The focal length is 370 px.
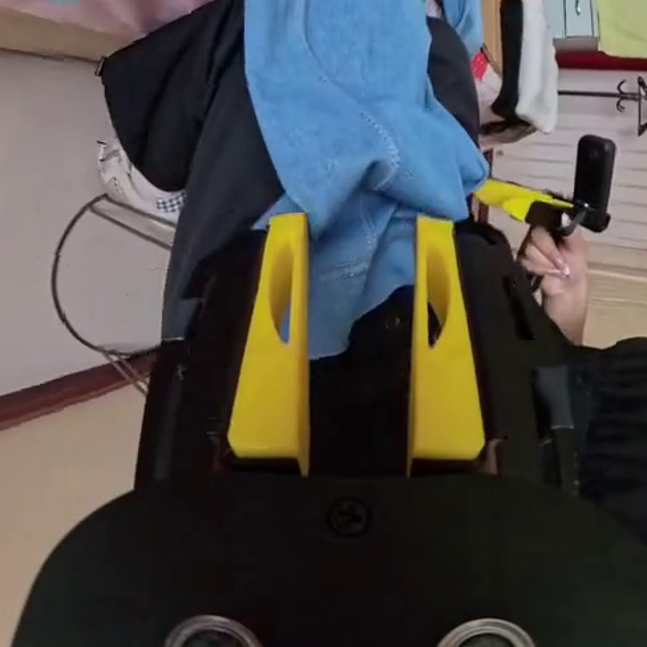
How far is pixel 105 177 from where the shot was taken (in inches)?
24.95

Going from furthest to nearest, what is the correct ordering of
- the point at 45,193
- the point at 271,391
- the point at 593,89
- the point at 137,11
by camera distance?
the point at 593,89 > the point at 45,193 > the point at 137,11 > the point at 271,391

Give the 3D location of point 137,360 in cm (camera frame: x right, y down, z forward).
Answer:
(-46.1, 11.0, 89.4)

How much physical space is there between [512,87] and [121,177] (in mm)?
933

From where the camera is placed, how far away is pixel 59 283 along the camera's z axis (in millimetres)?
705

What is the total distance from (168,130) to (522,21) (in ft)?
2.975

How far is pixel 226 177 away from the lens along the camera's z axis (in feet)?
0.774

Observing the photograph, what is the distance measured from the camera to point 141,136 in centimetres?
42.0

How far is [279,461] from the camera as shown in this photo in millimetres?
70

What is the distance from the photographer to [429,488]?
57 mm

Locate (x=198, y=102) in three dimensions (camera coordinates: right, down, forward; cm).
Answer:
(-12.3, -19.6, 29.8)

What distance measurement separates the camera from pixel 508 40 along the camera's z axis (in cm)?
67.7

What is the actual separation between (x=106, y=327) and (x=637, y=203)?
10.278 ft

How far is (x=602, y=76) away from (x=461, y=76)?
260.3 centimetres

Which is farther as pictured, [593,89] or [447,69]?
[593,89]

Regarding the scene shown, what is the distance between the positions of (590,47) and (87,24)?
2747 mm

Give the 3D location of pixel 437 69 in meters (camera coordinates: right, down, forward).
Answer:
(0.134, -0.299, 0.362)

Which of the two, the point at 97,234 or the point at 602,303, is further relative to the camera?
the point at 602,303

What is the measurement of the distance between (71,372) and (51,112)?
1.847 feet

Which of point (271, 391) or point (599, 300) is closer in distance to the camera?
point (271, 391)

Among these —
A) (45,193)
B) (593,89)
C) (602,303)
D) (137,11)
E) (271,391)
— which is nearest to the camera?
(271,391)

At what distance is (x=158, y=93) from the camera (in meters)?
0.363

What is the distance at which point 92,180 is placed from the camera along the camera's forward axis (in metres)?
0.674
